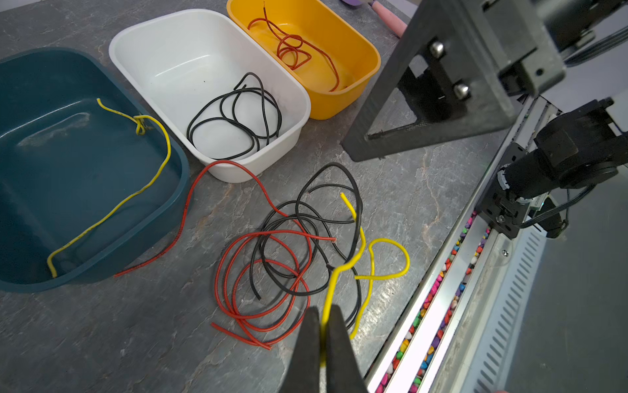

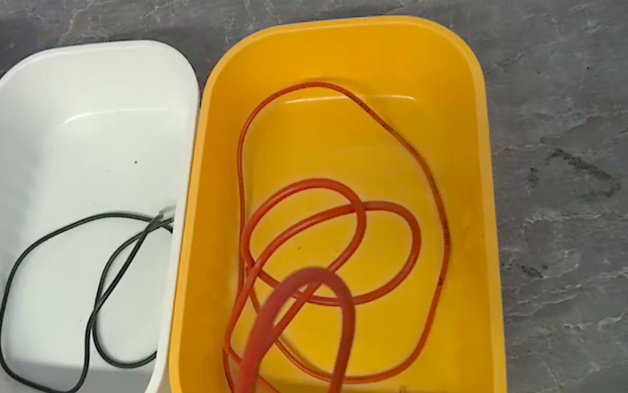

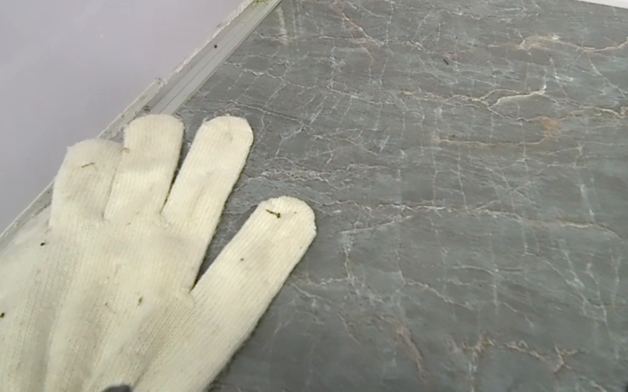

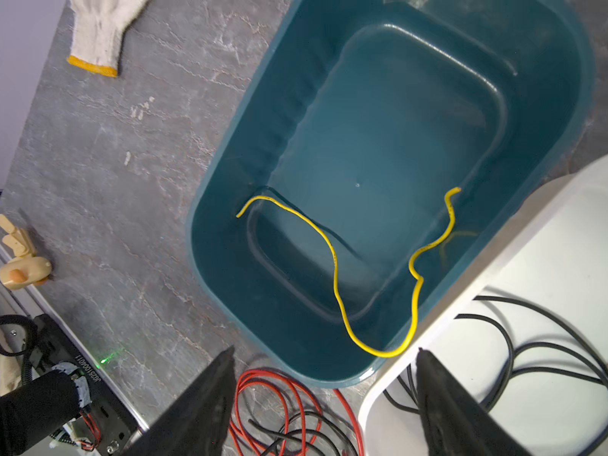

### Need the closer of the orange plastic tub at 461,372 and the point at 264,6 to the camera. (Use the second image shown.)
the orange plastic tub at 461,372

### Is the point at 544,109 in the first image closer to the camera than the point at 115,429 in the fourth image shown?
no

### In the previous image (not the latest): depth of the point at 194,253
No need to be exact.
approximately 0.24 meters

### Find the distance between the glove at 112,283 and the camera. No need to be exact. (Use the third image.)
approximately 0.23 meters

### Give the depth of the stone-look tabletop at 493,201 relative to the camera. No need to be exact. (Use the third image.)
approximately 0.24 meters

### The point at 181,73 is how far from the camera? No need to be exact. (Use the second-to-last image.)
approximately 0.40 meters

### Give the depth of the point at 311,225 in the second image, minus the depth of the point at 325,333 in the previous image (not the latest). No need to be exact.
0.15 meters

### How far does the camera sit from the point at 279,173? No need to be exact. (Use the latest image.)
approximately 0.23 meters

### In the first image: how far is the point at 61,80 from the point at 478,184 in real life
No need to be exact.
approximately 0.62 meters

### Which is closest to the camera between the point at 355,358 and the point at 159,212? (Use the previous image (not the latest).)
the point at 355,358

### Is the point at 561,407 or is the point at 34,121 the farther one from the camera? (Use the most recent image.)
the point at 34,121

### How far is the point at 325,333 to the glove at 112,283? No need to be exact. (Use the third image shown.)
approximately 0.10 meters

